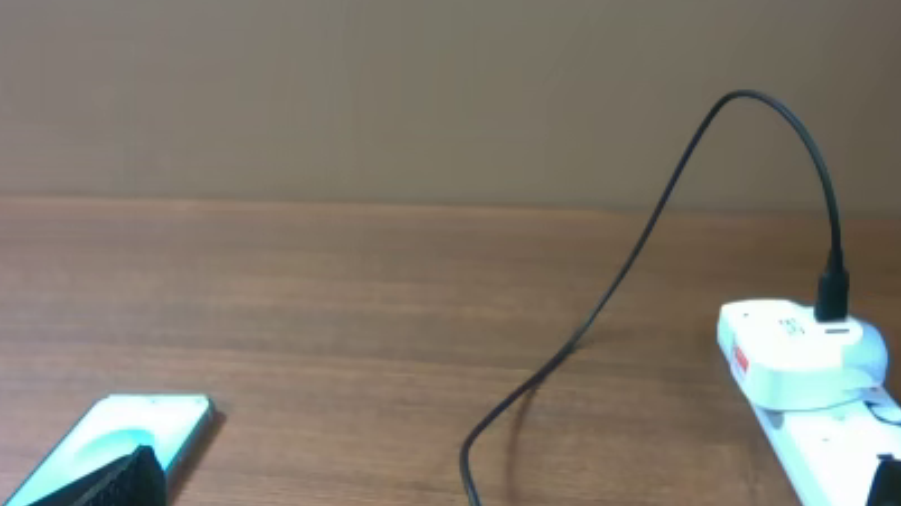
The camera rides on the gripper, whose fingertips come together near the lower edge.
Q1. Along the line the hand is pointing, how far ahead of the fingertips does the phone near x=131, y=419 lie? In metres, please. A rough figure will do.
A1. ~0.23 m

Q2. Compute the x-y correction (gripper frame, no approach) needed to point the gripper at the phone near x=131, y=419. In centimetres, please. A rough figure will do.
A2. left by 21 cm; down by 18 cm

